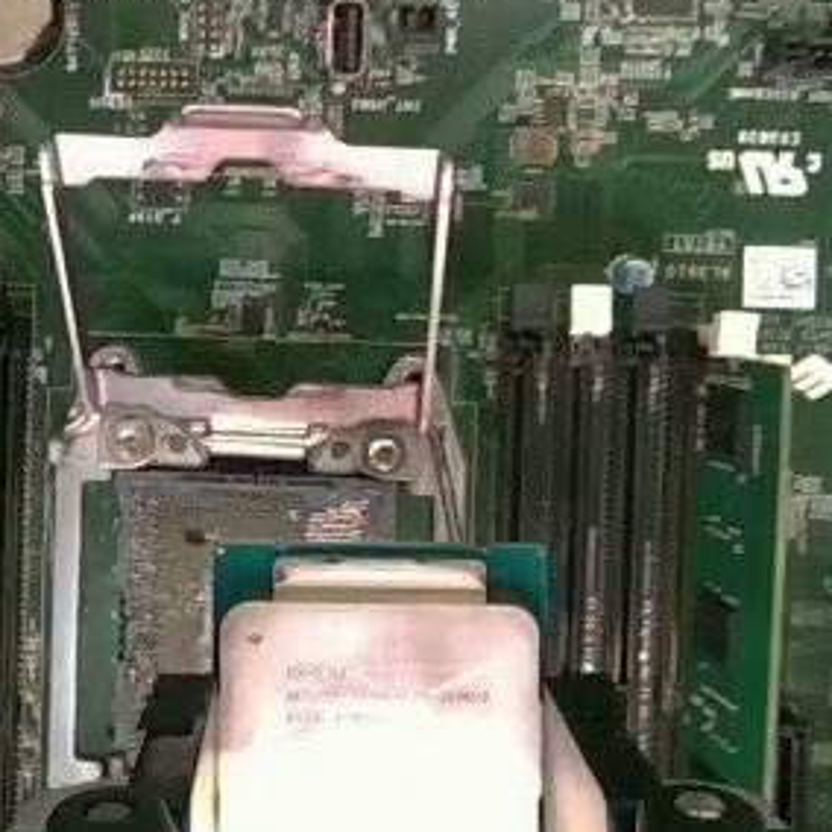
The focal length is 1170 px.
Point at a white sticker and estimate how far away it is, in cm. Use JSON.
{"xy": [780, 273], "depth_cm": 21.2}
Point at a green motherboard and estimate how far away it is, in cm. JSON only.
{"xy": [704, 112], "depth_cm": 21.3}
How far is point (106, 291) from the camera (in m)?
0.219
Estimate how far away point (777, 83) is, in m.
0.213
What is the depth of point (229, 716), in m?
0.153
